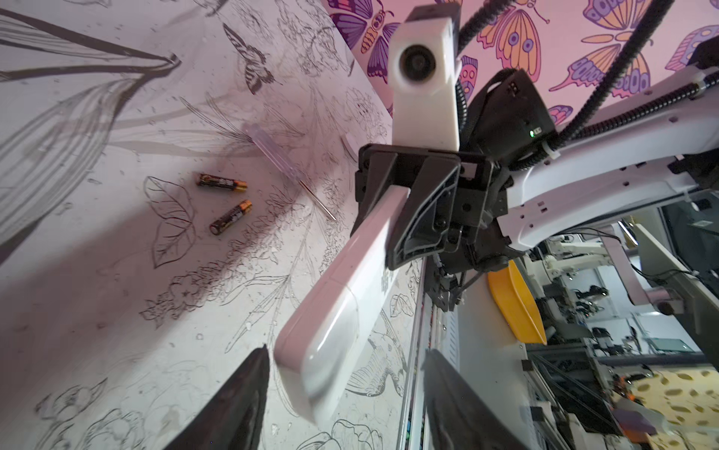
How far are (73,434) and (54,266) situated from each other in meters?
0.083

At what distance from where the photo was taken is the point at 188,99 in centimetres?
24.0

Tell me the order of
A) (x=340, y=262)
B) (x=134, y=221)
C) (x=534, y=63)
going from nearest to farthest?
(x=340, y=262), (x=134, y=221), (x=534, y=63)

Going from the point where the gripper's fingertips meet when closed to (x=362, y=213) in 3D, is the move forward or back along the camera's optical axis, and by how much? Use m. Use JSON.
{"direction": "forward", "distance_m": 0.055}

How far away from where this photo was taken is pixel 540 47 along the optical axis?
52.9 centimetres

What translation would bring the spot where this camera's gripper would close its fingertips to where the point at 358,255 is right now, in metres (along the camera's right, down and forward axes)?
(0.007, -0.035, 0.022)

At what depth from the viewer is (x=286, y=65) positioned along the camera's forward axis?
0.381m

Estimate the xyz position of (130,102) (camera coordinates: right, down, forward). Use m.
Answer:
(-0.171, -0.088, 0.201)

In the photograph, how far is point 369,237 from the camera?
0.126m

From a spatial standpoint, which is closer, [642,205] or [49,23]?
[49,23]

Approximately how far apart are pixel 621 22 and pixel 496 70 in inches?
8.08

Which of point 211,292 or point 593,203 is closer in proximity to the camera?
point 211,292

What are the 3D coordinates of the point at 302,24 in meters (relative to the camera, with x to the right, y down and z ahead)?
(-0.079, -0.338, 0.467)

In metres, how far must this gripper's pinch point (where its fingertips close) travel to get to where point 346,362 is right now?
0.019

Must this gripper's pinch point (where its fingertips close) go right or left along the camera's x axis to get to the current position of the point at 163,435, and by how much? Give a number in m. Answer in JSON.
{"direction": "left", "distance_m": 0.107}

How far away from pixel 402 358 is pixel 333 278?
290 mm

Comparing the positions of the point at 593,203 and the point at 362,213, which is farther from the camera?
the point at 593,203

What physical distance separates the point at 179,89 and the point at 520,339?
3.121 ft

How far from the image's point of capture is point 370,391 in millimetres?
280

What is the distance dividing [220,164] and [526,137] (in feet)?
0.904

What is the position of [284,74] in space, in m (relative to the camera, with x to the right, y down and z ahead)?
(-0.088, -0.197, 0.368)

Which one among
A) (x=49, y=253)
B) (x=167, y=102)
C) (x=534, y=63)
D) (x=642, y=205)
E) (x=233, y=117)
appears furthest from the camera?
(x=534, y=63)

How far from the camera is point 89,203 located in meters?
0.161

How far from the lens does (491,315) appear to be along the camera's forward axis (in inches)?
26.22

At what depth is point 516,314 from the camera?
2.306 ft

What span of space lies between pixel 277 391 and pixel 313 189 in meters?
0.207

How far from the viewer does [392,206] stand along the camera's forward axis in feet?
0.488
